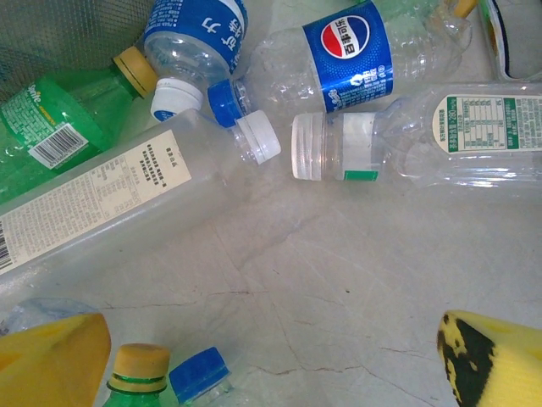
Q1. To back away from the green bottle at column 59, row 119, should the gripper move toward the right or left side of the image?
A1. Right.

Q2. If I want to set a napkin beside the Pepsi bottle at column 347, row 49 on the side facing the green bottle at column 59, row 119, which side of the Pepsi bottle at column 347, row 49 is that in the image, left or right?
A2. Left.

